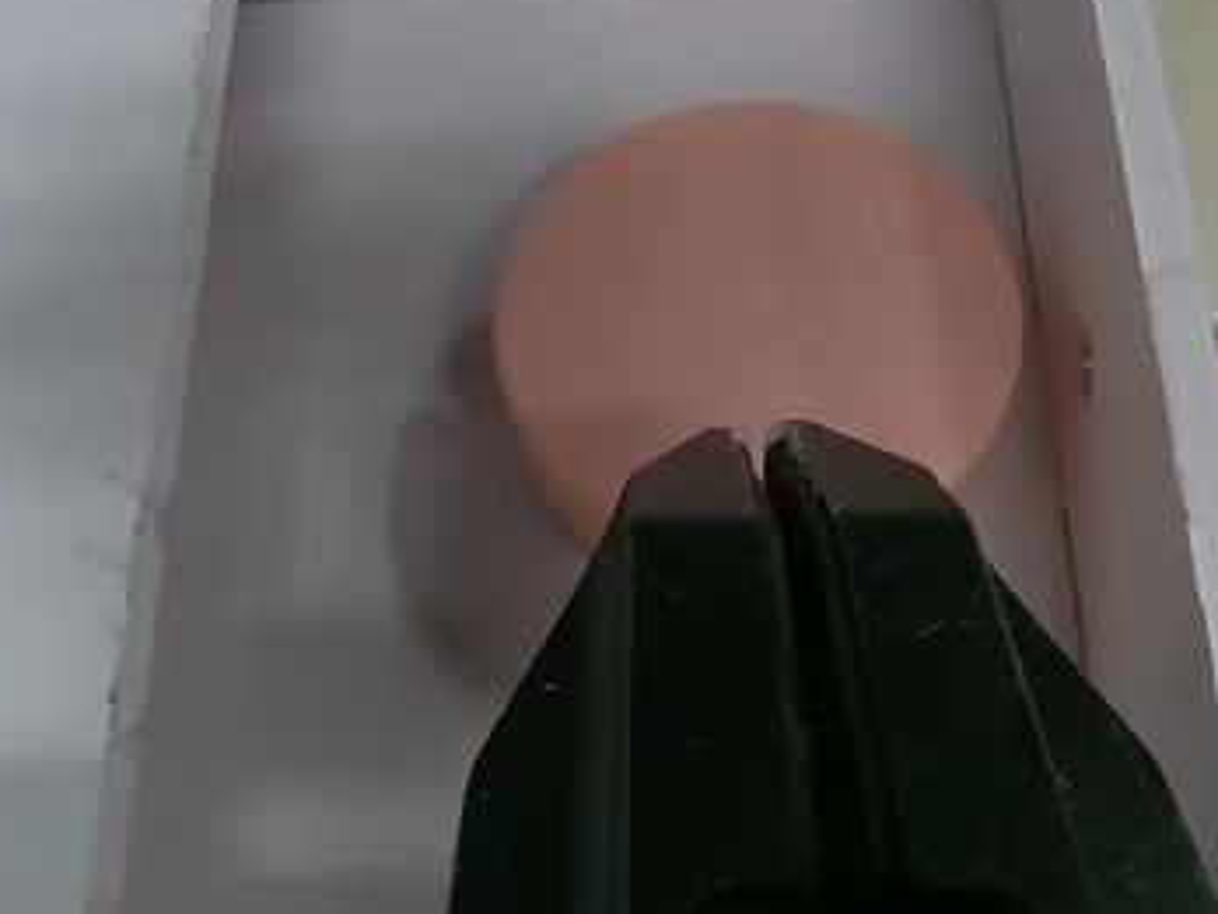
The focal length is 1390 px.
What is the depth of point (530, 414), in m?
0.143
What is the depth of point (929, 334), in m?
0.143
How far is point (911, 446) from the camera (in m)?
0.137
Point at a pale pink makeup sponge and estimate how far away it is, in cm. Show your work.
Position in the image: (743, 264)
Opposite edges: (499, 350), (1010, 267)
Apparent span = √((1010 − 499)² + (350 − 267)²) = 518 px
Real span ≈ 5.5 cm
Distance from the camera = focal length × real span / apparent span = 1390 × 5.5 / 518 = 14.8 cm
